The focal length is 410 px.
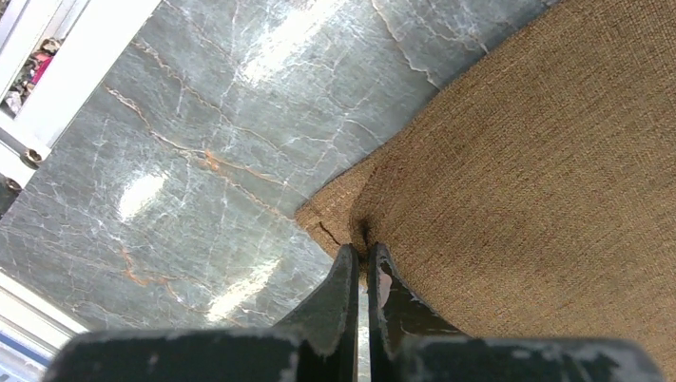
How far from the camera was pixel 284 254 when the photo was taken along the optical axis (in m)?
0.21

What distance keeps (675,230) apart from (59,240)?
1.002 feet

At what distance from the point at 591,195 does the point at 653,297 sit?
69 millimetres

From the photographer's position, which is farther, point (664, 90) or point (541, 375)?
point (664, 90)

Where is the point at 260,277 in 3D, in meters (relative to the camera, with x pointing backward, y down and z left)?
(-0.224, 0.047, 0.042)

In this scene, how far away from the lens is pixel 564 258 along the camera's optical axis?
174 millimetres

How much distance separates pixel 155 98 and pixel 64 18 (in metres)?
0.05

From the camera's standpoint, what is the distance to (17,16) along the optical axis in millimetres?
190

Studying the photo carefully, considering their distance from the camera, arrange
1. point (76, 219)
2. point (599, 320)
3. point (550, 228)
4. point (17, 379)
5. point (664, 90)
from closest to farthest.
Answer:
point (664, 90) → point (550, 228) → point (599, 320) → point (76, 219) → point (17, 379)

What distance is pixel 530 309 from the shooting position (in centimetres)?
19.1

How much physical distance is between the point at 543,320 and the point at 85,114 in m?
0.23

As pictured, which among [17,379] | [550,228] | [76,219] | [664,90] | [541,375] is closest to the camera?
[541,375]

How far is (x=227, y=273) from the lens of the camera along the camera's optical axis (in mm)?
227

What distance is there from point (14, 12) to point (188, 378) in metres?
0.22

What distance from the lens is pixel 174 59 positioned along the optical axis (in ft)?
0.55

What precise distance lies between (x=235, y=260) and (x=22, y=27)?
5.52 inches

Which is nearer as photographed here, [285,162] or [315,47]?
[315,47]

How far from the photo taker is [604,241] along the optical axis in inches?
6.57

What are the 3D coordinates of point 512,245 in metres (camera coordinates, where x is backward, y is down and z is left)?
(-0.175, 0.024, -0.077)

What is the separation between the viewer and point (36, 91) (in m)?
0.21

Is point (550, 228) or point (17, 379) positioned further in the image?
point (17, 379)

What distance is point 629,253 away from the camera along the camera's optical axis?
168 millimetres

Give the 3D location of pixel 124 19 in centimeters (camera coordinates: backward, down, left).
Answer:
(-17.5, -6.9, 8.6)
